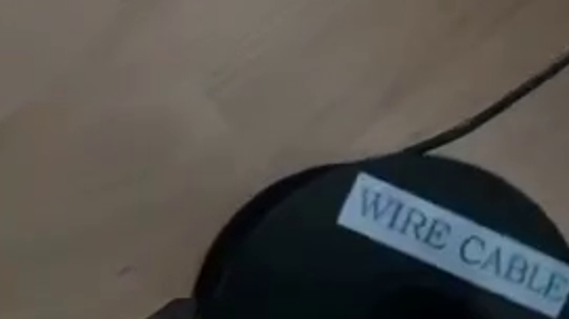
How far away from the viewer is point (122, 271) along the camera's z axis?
13.2 cm

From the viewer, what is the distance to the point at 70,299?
13.0cm

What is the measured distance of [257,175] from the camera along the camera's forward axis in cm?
13.8

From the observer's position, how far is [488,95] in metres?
0.149

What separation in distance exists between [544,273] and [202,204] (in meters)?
0.065

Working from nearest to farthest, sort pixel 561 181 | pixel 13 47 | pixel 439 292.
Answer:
pixel 439 292, pixel 13 47, pixel 561 181

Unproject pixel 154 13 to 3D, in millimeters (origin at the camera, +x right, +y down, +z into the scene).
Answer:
(-26, -28, 136)

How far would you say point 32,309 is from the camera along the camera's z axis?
0.129 metres

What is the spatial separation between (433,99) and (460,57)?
11mm

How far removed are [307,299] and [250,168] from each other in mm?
44

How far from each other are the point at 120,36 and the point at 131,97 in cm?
1.2

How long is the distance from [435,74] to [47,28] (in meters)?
0.079

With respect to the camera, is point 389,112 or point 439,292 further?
point 389,112

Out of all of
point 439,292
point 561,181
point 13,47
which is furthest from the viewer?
point 561,181

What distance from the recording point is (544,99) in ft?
0.499

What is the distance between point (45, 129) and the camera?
0.131 metres

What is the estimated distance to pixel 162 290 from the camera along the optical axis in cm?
13.4

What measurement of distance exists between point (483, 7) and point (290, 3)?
4.3 centimetres

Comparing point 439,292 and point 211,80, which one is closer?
point 439,292

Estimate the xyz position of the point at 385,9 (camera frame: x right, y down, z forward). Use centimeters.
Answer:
(2.1, -3.1, 14.5)

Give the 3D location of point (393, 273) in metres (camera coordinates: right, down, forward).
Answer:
(0.016, 0.017, 0.102)

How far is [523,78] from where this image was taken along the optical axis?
0.151m

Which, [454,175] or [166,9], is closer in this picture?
[454,175]
